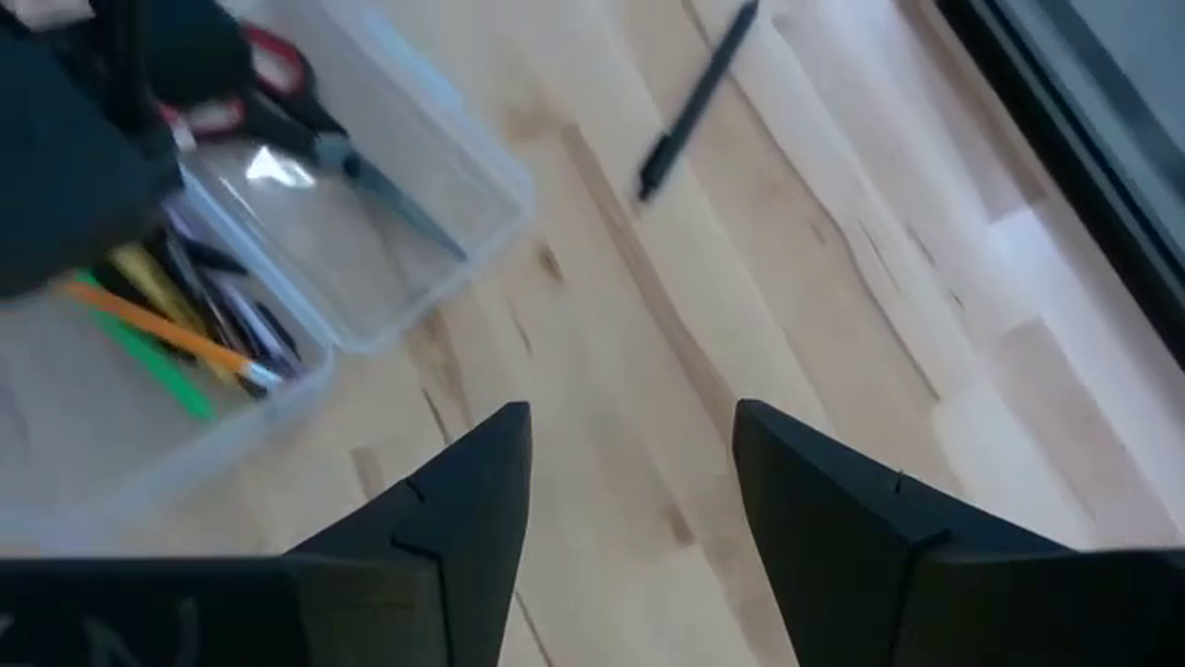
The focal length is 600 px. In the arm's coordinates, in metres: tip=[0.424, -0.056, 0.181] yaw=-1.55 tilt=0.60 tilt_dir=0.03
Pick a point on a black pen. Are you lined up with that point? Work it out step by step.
Black pen: at (669, 147)
Where the gripper would land, going straight down: (615, 466)
Error right in the picture ≈ 0.030 m
Error up in the picture ≈ 0.167 m
Picture right, in the arm's axes = (cos(yaw), sin(yaw)) = (cos(-1.55), sin(-1.55)) = (0.021, -1.000)
Picture up, in the arm's axes = (-sin(yaw), cos(yaw)) = (1.000, 0.021)
Move = error right × picture right + error up × picture up = 0.030 × (0.021, -1.000) + 0.167 × (1.000, 0.021) = (0.168, -0.026) m
Goal = tip + move = (0.424, -0.056) + (0.168, -0.026) = (0.592, -0.082) m
Distance to move = √(0.168² + (-0.026)²) = 0.170 m
Lined up (within 0.02 m)? 0.170 ≥ 0.02, so no
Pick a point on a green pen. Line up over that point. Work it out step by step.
Green pen: at (141, 349)
Where the gripper would land, going straight down: (615, 466)
Error right in the picture ≈ -0.217 m
Error up in the picture ≈ 0.051 m
Picture right, in the arm's axes = (cos(yaw), sin(yaw)) = (cos(-1.55), sin(-1.55)) = (0.021, -1.000)
Picture up, in the arm's axes = (-sin(yaw), cos(yaw)) = (1.000, 0.021)
Move = error right × picture right + error up × picture up = -0.217 × (0.021, -1.000) + 0.051 × (1.000, 0.021) = (0.046, 0.218) m
Goal = tip + move = (0.424, -0.056) + (0.046, 0.218) = (0.470, 0.162) m
Distance to move = √(0.046² + 0.218²) = 0.223 m
Already lined up (within 0.02 m)? 0.223 ≥ 0.02, so no
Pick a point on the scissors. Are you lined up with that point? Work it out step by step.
Scissors: at (278, 113)
Where the gripper would land, going straight down: (615, 466)
Error right in the picture ≈ -0.175 m
Error up in the picture ≈ 0.179 m
Picture right, in the arm's axes = (cos(yaw), sin(yaw)) = (cos(-1.55), sin(-1.55)) = (0.021, -1.000)
Picture up, in the arm's axes = (-sin(yaw), cos(yaw)) = (1.000, 0.021)
Move = error right × picture right + error up × picture up = -0.175 × (0.021, -1.000) + 0.179 × (1.000, 0.021) = (0.175, 0.179) m
Goal = tip + move = (0.424, -0.056) + (0.175, 0.179) = (0.599, 0.123) m
Distance to move = √(0.175² + 0.179²) = 0.250 m
Lined up (within 0.02 m)? 0.250 ≥ 0.02, so no
